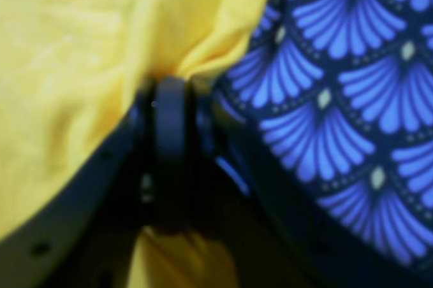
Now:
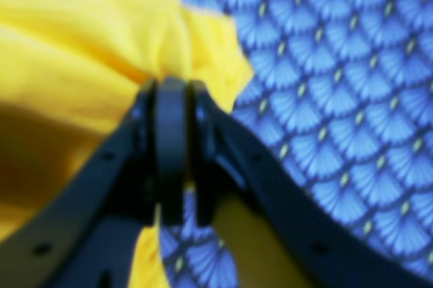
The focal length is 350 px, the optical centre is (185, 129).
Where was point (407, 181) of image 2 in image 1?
out of view
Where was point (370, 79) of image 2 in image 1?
out of view
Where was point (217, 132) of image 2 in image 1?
on the gripper
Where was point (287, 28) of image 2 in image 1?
out of view
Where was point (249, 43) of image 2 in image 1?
out of view
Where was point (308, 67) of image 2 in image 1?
out of view
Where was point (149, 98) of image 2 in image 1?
on the gripper
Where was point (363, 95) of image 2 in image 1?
out of view
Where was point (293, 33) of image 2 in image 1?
out of view
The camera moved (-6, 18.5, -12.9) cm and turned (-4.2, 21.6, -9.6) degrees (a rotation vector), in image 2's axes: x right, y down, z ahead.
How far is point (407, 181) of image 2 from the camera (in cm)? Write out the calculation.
In image 1: out of view, so can't triangulate
Depth by eye ≈ 21.0 cm
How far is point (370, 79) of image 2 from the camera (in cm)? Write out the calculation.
In image 1: out of view, so can't triangulate
Depth by eye ≈ 22.0 cm
